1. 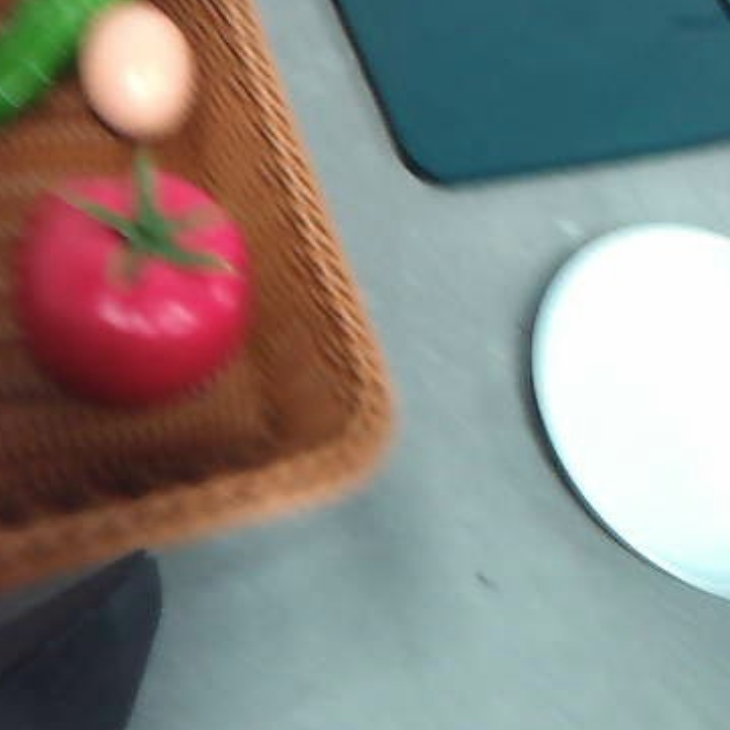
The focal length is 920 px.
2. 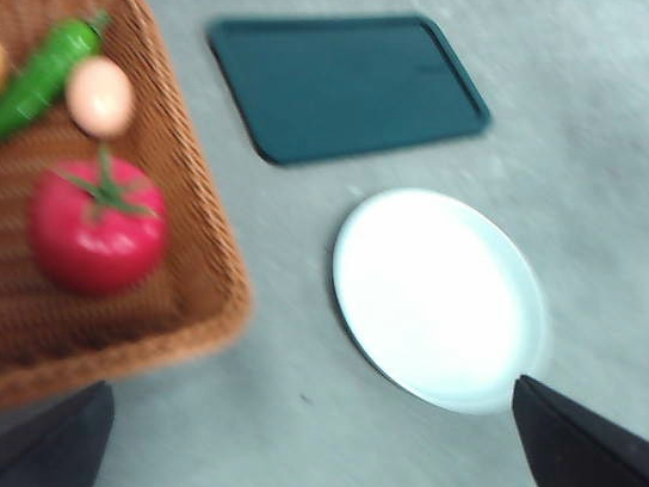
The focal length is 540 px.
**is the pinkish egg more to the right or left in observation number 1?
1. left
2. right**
1.

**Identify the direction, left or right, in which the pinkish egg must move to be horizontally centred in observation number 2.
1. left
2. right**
2.

